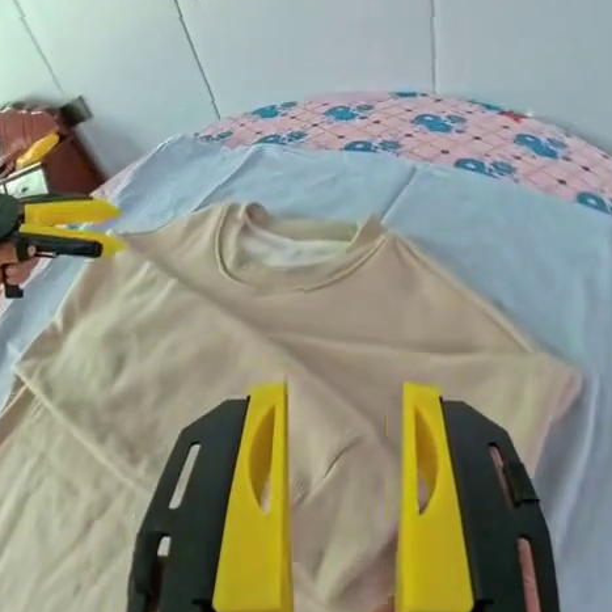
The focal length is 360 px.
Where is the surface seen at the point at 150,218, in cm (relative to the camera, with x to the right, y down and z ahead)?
(-24.8, -14.8, 56.6)

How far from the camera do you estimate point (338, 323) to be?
338 mm

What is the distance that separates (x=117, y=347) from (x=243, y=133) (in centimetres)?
51.4

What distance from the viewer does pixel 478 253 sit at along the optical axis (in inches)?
14.43

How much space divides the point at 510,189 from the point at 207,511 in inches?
19.83

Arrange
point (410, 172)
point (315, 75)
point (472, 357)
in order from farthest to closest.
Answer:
point (315, 75)
point (410, 172)
point (472, 357)

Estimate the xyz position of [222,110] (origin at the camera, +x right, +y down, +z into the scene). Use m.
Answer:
(-0.221, -0.514, 0.901)

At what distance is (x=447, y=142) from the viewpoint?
53.7cm

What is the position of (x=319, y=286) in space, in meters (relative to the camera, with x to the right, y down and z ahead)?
(0.013, -0.020, 0.370)

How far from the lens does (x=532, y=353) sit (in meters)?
0.266

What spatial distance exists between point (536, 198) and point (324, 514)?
1.467 feet

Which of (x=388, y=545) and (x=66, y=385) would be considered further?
(x=66, y=385)

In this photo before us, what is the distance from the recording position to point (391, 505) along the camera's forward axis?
0.219 meters

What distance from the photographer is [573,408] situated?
0.240 m

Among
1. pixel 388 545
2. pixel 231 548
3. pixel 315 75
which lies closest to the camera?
pixel 231 548

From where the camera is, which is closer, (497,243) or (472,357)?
(472,357)

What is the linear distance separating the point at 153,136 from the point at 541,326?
113.3 cm

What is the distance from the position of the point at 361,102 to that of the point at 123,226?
1.631 ft

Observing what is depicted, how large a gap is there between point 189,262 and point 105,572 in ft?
1.157

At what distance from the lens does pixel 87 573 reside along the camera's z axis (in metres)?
0.241

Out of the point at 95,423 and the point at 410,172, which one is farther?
the point at 410,172

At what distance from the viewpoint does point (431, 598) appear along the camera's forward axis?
0.156 ft

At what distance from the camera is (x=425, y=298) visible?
0.333 m
